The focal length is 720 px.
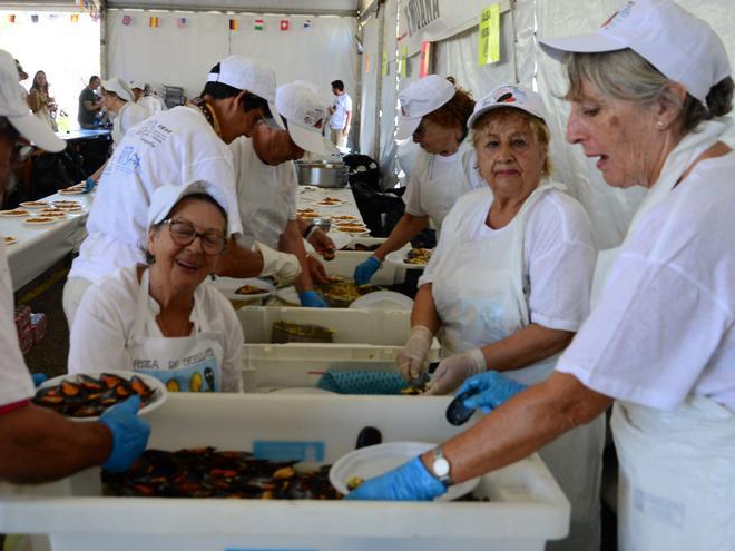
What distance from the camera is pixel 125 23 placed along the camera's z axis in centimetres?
1352

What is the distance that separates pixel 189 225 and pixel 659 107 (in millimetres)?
1208

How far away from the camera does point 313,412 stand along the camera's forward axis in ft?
5.46

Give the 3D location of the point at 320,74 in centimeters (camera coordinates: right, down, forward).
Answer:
(-90, -383, 1371)

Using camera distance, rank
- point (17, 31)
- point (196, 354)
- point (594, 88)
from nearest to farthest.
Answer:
point (594, 88) < point (196, 354) < point (17, 31)

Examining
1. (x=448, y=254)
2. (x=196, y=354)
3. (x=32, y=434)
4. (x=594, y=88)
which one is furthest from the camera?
(x=448, y=254)

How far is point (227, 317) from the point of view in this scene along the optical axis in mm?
2173

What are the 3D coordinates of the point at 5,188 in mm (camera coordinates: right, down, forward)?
(-730, -175, 1423)

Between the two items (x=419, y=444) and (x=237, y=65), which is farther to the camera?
(x=237, y=65)

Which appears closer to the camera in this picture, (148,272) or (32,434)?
(32,434)

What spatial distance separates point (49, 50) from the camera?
14.6m

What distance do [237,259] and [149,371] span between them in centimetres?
88

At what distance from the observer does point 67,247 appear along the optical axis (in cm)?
532

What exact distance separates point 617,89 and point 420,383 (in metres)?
1.13

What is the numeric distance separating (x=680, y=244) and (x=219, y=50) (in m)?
13.6

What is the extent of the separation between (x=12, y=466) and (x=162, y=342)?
2.55 feet

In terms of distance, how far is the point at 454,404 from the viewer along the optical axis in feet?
5.34

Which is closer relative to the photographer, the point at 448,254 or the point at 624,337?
the point at 624,337

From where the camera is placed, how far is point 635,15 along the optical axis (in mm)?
1369

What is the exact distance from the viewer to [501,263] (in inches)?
85.6

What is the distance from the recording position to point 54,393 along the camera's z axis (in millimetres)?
1525

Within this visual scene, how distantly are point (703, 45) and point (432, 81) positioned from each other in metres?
2.32

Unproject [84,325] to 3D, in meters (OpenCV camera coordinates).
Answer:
(-0.74, 0.13, 1.85)
